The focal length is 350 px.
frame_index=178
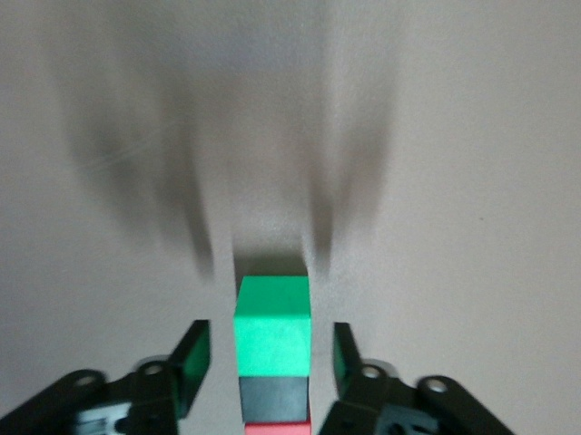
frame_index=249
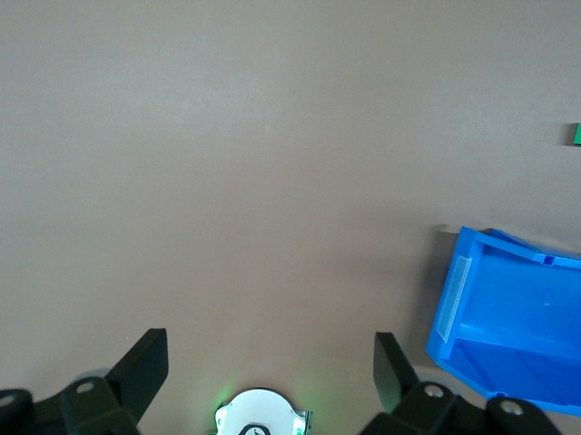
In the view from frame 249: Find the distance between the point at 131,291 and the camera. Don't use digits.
sixty-nine centimetres
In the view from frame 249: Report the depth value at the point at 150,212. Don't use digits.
sixty-five centimetres
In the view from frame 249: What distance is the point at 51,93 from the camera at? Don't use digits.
sixty-two centimetres
